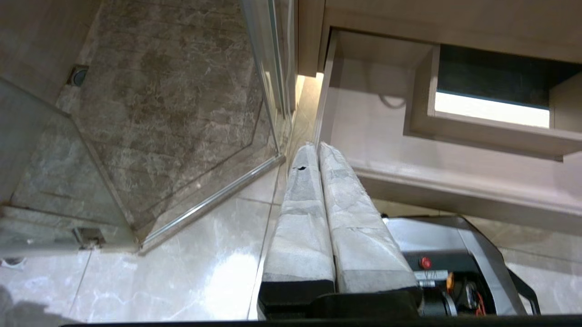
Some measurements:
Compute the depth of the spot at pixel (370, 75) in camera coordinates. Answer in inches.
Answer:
32.9 in
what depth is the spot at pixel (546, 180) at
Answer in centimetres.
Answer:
77.2 cm
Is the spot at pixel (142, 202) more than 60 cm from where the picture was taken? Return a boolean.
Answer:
true
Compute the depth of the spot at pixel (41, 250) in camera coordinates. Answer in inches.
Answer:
22.6 in
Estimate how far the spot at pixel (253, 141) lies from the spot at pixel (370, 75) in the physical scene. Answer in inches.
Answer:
17.7 in
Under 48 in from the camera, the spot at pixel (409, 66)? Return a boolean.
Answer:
true
